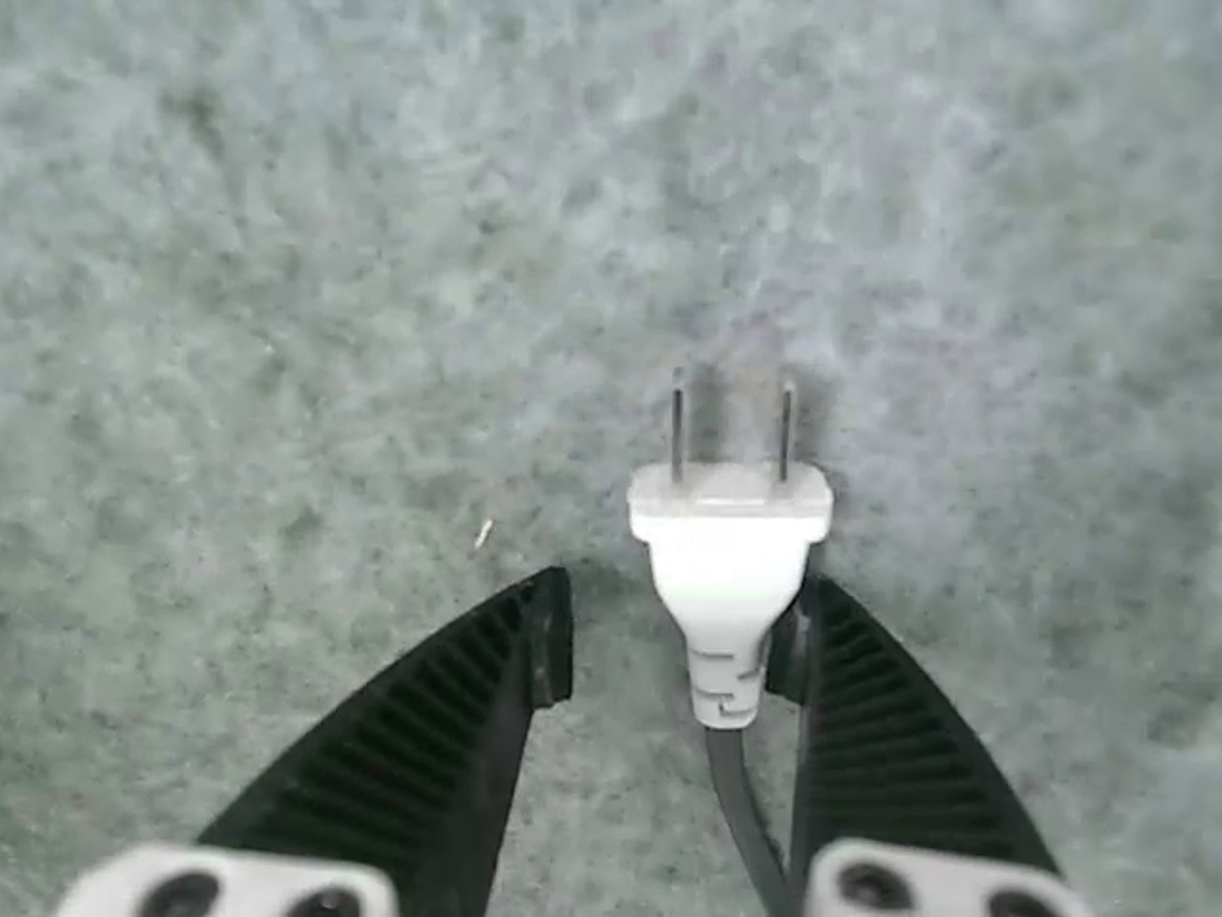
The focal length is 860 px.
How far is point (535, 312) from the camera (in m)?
0.105
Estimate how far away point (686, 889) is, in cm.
15.1
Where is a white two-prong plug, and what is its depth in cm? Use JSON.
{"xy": [728, 530], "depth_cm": 10.5}
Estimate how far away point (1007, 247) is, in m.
0.096
